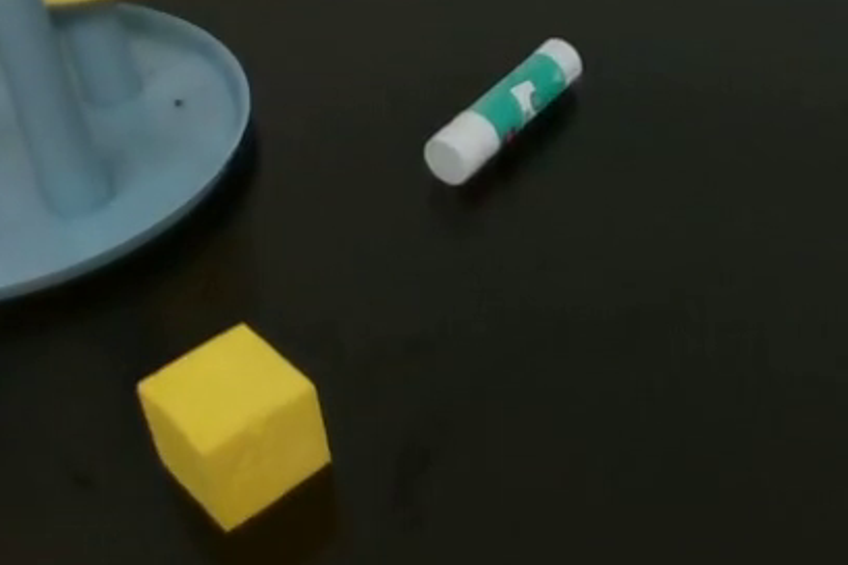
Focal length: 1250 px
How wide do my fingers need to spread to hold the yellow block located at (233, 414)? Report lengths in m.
0.047
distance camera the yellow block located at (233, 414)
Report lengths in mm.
331
